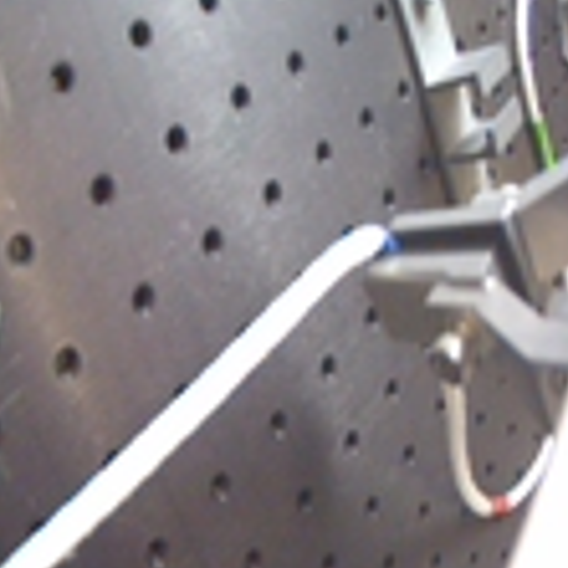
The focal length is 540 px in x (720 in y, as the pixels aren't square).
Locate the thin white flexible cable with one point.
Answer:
(227, 391)

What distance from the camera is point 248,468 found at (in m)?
0.165

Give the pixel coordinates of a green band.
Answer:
(544,135)

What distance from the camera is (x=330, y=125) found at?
0.185 m

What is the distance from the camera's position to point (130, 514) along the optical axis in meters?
0.141

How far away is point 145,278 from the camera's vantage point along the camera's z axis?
0.144 m

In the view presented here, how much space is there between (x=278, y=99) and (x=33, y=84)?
79mm

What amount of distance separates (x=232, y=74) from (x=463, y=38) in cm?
13.5

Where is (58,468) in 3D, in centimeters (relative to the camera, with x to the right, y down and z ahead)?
(-5.8, 3.6, 12.8)

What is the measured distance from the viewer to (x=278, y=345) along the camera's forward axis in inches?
6.77

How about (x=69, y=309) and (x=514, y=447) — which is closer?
(x=69, y=309)

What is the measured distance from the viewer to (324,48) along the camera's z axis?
18.4cm

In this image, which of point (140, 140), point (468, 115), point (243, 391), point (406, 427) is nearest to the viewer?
point (140, 140)

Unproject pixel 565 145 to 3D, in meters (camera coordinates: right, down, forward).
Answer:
(0.185, -0.068, 0.317)

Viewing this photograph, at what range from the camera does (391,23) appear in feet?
0.677

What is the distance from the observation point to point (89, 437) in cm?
13.4

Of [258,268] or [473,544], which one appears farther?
[473,544]

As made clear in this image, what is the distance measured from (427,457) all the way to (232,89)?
141mm

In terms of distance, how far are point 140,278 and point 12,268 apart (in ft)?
0.116
